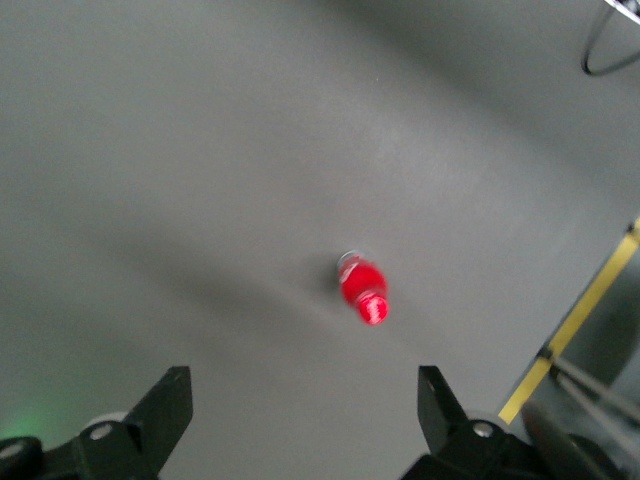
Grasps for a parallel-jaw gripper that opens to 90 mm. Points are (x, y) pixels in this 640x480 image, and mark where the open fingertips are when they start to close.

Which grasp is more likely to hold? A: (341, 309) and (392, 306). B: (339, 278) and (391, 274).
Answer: A

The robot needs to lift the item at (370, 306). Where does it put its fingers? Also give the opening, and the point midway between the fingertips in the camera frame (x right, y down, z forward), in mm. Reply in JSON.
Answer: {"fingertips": [[336, 276], [398, 318]], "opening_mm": 77, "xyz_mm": [43, 57, 386]}

